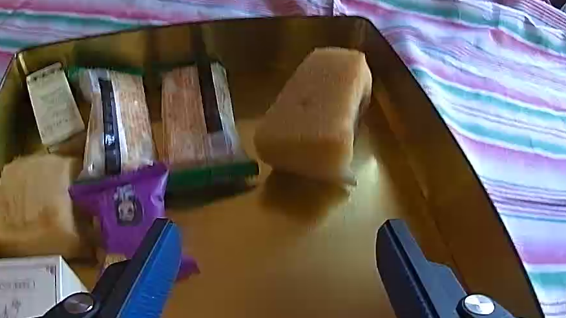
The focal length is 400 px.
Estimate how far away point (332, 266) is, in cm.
21.9
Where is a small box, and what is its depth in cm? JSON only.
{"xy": [11, 288], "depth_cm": 13.7}
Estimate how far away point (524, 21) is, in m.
0.425
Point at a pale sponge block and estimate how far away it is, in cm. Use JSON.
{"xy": [305, 136], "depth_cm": 20.9}
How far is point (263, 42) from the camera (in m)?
0.302
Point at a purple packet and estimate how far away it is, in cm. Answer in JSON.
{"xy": [126, 203], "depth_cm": 19.2}
